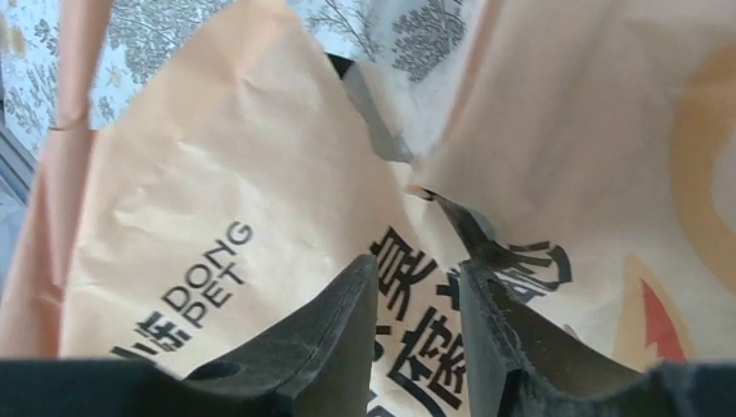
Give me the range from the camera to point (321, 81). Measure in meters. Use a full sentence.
The estimated depth of point (321, 81) from the camera is 0.157 meters.
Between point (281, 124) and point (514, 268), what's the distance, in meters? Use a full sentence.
The distance from point (281, 124) to point (514, 268) is 0.079 meters.
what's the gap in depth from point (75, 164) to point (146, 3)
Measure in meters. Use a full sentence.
Point (146, 3) sits deeper in the scene than point (75, 164), by 0.202 meters.
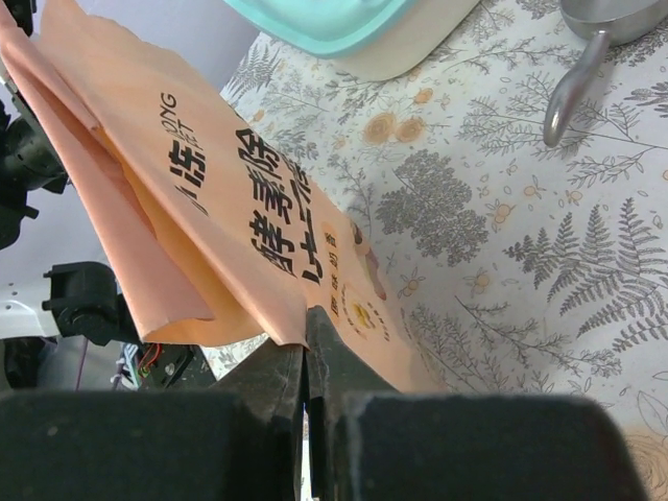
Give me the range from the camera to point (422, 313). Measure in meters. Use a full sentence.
The estimated depth of point (422, 313) from the camera is 0.385 meters.
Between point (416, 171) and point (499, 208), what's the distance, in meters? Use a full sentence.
The distance from point (416, 171) to point (499, 208) is 0.095 meters.
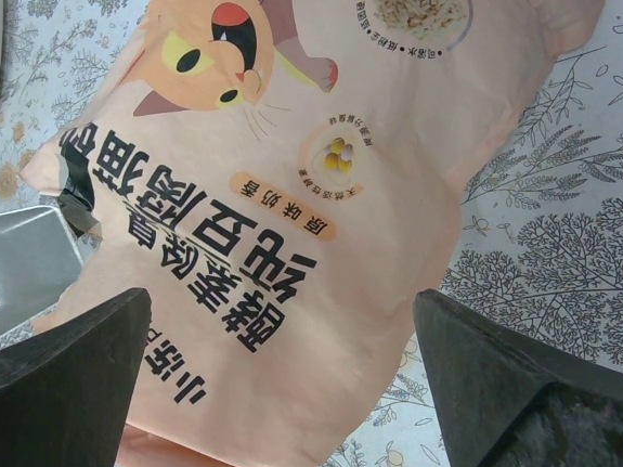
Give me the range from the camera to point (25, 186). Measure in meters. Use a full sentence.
The estimated depth of point (25, 186) from the camera is 0.455 meters.
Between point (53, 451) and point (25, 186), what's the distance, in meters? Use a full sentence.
The distance from point (53, 451) to point (25, 186) is 0.450 meters.
